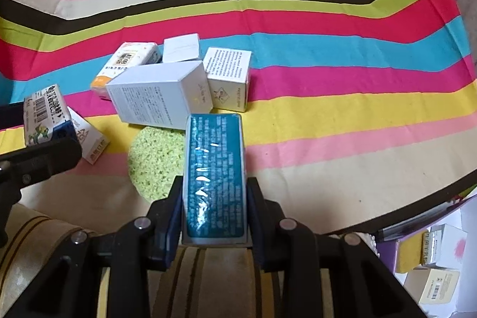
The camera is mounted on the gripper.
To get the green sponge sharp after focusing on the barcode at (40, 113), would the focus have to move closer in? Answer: No
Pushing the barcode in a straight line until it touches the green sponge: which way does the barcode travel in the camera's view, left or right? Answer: Right
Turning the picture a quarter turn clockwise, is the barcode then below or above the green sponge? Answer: Above
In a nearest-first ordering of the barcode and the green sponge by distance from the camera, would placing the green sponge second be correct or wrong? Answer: Correct
